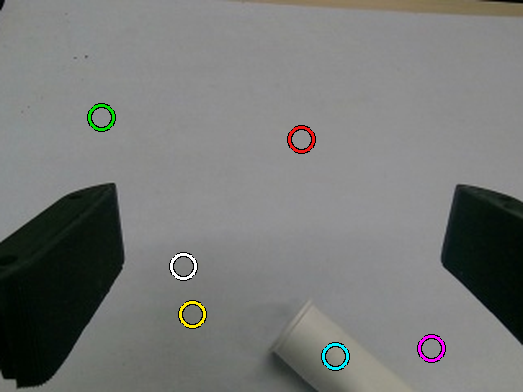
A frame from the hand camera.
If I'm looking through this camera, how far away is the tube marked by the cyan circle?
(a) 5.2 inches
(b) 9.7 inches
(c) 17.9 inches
a
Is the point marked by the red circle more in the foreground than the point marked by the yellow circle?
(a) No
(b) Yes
a
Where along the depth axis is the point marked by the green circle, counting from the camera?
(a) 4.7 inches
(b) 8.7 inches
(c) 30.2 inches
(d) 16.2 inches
b
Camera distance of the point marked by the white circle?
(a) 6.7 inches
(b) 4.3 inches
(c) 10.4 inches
a
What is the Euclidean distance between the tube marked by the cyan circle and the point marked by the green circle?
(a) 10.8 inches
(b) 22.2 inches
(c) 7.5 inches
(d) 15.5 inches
c
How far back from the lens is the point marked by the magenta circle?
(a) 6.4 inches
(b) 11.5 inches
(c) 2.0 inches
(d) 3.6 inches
a
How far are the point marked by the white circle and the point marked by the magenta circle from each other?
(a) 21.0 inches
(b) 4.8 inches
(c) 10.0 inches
b
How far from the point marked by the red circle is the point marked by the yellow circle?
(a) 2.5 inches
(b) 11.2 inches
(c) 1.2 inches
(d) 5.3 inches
d
